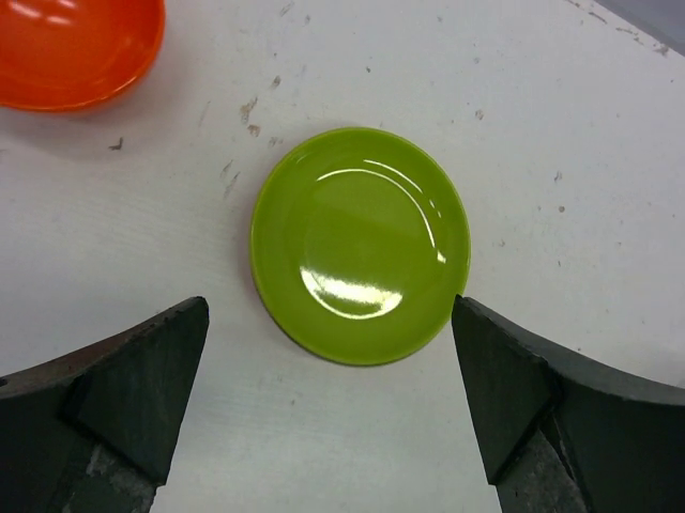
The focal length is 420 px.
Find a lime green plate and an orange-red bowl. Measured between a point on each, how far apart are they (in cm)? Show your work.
Lime green plate: at (360, 245), depth ≈ 28.2 cm
Orange-red bowl: at (72, 53), depth ≈ 23.4 cm
Difference in the image plane ≈ 19.6 cm
Depth difference = 28.2 - 23.4 = 4.8 cm
Total distance = √(difference in the image plane² + depth difference²) = √(19.6² + 4.8²) = 20.2 cm
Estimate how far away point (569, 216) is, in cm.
35.8
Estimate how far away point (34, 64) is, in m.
0.228
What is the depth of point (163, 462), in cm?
11.5
